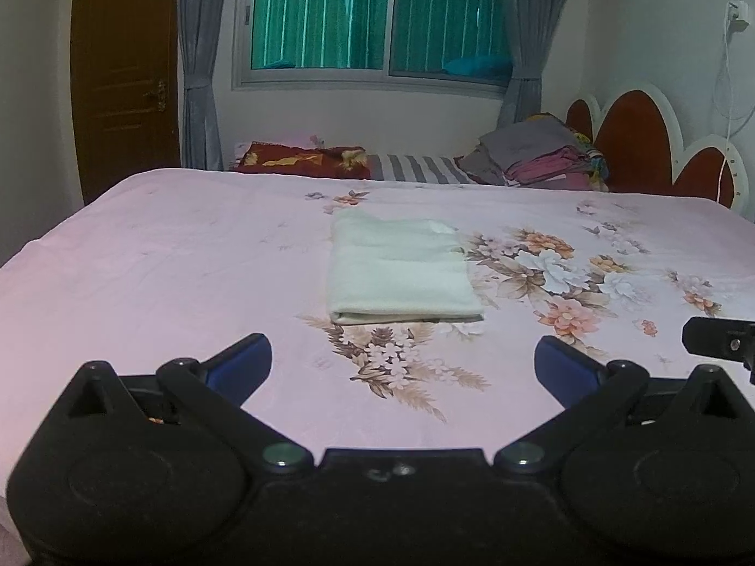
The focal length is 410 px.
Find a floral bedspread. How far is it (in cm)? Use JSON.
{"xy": [180, 262], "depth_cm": 51.9}
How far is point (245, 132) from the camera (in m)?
2.098
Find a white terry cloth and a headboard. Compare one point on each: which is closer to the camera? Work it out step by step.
White terry cloth: pixel (391, 271), depth ≈ 49.0 cm
Headboard: pixel (638, 137), depth ≈ 160.7 cm
Compare the depths: 49.0 < 160.7
Answer: white terry cloth
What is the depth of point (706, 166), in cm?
121.0
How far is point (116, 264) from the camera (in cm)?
47.7
